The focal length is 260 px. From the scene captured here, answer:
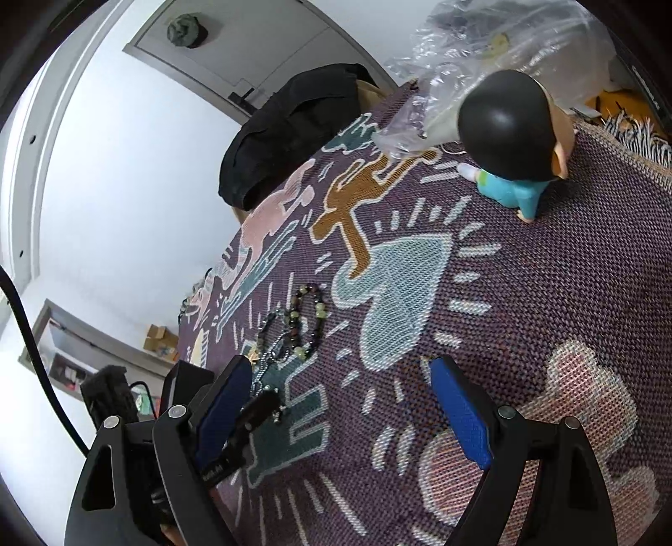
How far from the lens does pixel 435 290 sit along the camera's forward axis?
15.8cm

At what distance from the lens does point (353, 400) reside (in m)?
0.16

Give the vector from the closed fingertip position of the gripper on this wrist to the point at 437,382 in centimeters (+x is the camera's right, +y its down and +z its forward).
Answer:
(4.2, 0.5, -2.6)

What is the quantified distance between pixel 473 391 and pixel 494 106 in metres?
0.12

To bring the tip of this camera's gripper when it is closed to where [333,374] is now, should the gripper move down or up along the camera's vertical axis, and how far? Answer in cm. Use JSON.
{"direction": "down", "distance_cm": 2.8}

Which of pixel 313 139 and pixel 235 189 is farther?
pixel 235 189

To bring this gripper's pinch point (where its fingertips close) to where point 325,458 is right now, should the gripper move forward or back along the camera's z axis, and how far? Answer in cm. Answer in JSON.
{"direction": "forward", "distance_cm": 2.2}

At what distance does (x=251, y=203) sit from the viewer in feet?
2.00

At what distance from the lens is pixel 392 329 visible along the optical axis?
0.557ft

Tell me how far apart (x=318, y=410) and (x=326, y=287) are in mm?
113

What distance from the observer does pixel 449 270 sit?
0.16 metres

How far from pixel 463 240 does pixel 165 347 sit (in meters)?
2.83

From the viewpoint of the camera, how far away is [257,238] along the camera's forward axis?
1.490ft

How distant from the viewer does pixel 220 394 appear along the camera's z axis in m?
0.08

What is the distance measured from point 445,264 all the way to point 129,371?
10.925 feet

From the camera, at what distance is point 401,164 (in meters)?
0.25

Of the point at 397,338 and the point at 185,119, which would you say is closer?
the point at 397,338

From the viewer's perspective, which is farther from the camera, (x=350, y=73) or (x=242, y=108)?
(x=242, y=108)

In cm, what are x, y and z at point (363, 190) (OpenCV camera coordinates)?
(2.6, -11.0, 27.4)

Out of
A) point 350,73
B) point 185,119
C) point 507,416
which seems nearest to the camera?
point 507,416

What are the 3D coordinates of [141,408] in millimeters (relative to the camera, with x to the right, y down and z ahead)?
(-2752, 1651, 2508)

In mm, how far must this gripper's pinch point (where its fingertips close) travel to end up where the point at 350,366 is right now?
55

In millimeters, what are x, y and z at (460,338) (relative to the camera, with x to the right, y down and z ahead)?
(68, 27, 132)

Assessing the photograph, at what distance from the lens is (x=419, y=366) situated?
0.472ft

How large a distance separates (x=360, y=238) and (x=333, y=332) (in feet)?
0.31

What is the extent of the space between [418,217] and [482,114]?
0.11 meters

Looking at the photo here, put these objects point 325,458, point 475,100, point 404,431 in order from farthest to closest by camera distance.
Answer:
point 325,458
point 404,431
point 475,100
